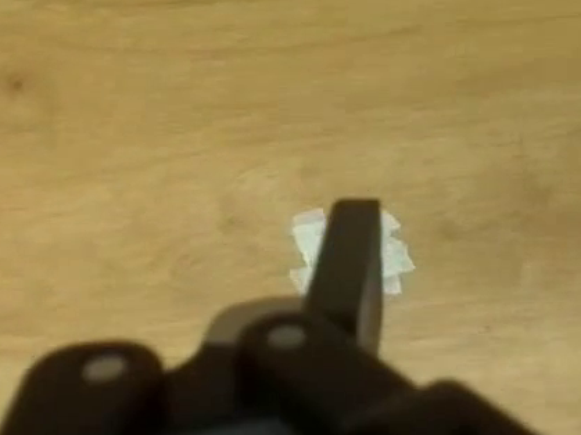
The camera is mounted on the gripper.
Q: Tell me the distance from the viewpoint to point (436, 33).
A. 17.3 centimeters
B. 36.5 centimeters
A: B
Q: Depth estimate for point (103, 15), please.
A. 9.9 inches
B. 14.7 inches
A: B
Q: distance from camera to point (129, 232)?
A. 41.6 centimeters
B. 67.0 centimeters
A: A
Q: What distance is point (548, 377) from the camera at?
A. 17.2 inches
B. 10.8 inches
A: A
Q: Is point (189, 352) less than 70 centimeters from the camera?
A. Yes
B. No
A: A
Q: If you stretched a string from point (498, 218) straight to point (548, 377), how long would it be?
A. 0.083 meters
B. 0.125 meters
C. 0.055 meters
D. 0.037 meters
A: A
